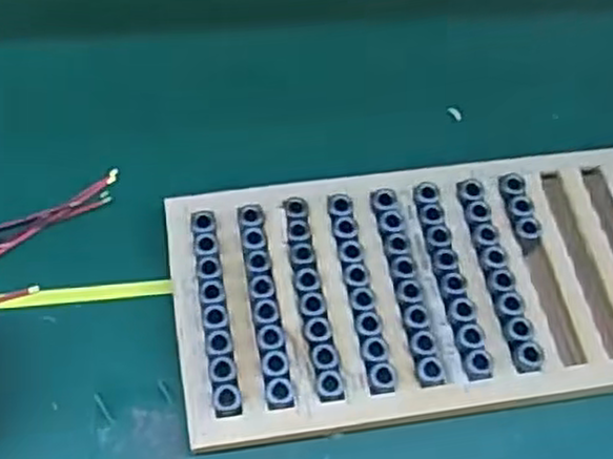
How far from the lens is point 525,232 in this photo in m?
0.522

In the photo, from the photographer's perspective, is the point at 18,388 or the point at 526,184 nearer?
the point at 18,388

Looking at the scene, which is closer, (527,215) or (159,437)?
(159,437)

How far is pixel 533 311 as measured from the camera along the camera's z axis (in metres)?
0.498

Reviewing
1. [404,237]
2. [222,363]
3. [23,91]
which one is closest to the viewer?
[222,363]

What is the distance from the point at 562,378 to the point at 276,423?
0.181m

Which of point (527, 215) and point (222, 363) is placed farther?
point (527, 215)

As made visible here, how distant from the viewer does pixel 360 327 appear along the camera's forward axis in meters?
0.481

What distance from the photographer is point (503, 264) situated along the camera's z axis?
505mm

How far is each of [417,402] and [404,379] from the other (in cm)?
1.6

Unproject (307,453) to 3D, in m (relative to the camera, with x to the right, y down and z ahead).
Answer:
(0.001, 0.136, 0.464)

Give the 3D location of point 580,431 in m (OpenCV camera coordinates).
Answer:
(0.170, 0.125, 0.477)

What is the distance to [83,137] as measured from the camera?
0.732 m

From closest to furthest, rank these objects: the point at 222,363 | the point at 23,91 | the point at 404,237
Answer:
the point at 222,363 < the point at 404,237 < the point at 23,91

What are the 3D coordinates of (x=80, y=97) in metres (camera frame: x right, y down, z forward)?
(-0.217, -0.127, 0.733)

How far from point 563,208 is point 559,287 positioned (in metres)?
0.059

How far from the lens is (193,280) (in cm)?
49.3

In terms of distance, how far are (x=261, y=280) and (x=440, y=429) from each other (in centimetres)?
14.6

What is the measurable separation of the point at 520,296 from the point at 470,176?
9.5 cm

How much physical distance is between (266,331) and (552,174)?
0.234 m

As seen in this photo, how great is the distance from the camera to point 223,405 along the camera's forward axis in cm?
45.1

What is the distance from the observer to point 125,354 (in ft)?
1.601

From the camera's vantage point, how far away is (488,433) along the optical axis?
479 mm
